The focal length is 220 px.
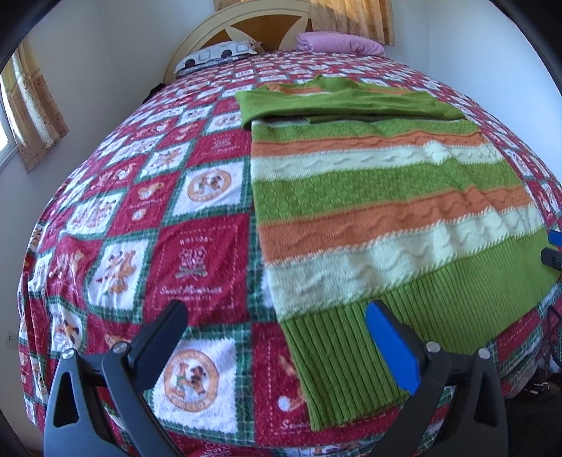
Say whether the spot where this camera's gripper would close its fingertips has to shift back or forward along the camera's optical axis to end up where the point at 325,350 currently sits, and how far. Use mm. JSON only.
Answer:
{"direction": "back", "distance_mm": 21}

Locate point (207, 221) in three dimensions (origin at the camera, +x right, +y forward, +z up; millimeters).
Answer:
(-57, 179, 16)

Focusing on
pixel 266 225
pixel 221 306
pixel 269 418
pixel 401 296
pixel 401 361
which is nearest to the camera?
pixel 401 361

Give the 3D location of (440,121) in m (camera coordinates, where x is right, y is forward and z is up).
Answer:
(0.270, 0.231, 0.191)

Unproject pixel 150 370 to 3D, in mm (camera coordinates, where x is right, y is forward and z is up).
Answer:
(-50, 64, -52)

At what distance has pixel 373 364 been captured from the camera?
10.0 cm

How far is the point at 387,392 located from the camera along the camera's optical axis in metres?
0.087

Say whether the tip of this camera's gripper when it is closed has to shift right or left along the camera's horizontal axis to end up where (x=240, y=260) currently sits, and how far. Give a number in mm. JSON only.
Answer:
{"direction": "left", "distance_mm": 24}

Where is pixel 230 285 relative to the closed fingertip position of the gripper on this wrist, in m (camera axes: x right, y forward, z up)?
(-0.030, 0.015, 0.003)

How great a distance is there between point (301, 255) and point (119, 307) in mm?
162

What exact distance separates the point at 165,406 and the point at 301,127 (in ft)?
1.055

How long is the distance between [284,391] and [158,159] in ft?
1.078

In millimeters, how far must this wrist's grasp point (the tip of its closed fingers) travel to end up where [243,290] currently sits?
24

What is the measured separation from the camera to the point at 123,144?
377mm

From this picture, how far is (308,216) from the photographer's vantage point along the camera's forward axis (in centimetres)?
16.2

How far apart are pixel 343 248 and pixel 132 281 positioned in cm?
17.5

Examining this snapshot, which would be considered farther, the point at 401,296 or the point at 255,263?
the point at 255,263

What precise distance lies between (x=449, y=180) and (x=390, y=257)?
124 mm

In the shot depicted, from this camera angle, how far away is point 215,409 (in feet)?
0.328

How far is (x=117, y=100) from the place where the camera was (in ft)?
3.848

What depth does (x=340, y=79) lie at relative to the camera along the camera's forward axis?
13.74 inches

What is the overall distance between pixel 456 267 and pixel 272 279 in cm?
13.9

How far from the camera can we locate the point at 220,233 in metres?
0.173

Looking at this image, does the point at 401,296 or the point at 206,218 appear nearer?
the point at 401,296

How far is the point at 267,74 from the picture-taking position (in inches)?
21.54

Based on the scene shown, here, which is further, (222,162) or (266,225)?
(222,162)

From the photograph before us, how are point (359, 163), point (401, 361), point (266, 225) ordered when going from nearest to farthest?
1. point (401, 361)
2. point (266, 225)
3. point (359, 163)
